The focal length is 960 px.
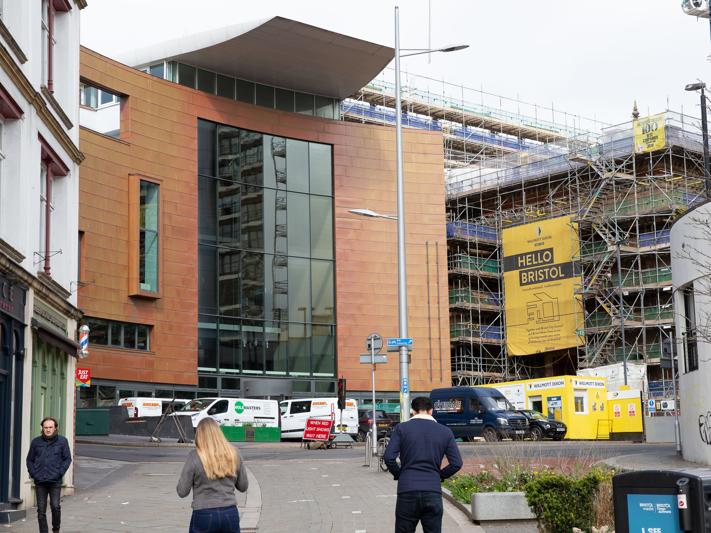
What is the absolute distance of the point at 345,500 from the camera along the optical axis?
52.3 ft

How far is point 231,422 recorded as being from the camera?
1551 inches

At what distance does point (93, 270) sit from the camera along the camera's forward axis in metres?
43.7

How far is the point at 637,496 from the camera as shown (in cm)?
715

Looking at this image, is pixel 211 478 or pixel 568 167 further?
pixel 568 167

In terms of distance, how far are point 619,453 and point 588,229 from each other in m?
31.7

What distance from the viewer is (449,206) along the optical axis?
221 ft

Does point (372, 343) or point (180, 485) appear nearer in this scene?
point (180, 485)

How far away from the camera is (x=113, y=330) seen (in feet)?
148

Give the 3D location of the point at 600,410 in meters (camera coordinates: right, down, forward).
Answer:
(10.29, 6.07, 40.12)

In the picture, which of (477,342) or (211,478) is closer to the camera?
(211,478)

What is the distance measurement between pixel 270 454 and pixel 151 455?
3878 millimetres

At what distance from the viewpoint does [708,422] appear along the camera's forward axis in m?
21.2

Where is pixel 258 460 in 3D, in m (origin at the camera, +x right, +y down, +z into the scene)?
(-2.80, 5.62, 27.75)

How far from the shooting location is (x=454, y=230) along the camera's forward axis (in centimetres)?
6083

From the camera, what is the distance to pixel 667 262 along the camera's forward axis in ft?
181

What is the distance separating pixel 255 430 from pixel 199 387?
979 centimetres

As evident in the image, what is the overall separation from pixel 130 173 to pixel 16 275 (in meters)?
31.5

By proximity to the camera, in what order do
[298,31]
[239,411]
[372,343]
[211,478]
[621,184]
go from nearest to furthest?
[211,478], [372,343], [239,411], [298,31], [621,184]

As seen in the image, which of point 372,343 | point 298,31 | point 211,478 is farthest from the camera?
point 298,31

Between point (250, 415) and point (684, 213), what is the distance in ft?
74.5

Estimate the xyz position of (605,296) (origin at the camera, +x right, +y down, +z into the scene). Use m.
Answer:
(14.27, 1.73, 54.34)

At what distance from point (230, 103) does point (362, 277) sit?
1211 cm
